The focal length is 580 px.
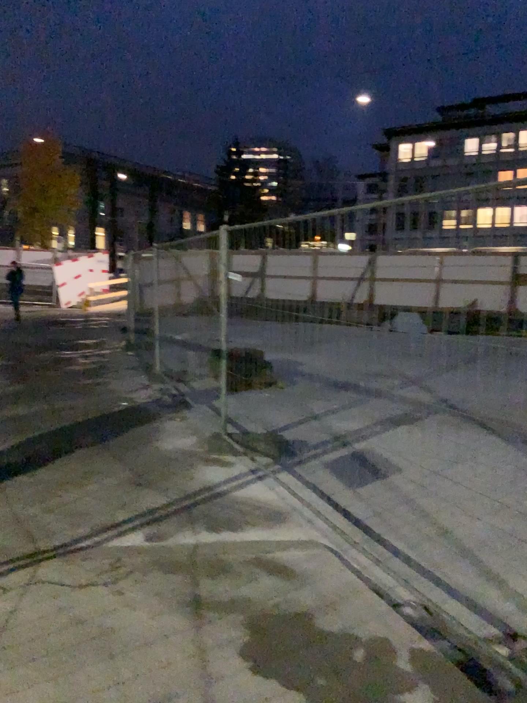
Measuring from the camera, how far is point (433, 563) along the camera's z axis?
3.19m

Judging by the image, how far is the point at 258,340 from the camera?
438cm

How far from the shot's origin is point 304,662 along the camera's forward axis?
7.52 feet

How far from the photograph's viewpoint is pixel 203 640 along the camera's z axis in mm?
2430

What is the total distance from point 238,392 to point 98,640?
2.53 meters

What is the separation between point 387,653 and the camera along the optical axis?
7.77ft

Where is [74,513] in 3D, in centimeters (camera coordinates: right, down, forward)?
(-123, 110, 380)

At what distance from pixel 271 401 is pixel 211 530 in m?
1.01

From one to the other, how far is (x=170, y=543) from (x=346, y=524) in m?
1.10

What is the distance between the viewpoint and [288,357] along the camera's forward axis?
12.8ft

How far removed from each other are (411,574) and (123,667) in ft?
5.07

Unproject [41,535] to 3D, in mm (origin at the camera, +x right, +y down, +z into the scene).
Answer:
(-1315, 1139, 3467)

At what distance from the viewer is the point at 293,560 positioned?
10.5ft

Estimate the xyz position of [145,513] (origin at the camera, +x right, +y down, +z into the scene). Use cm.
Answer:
(-77, 111, 382)

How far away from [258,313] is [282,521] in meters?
1.55

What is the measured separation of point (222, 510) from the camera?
12.7 feet

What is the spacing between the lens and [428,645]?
8.03 feet
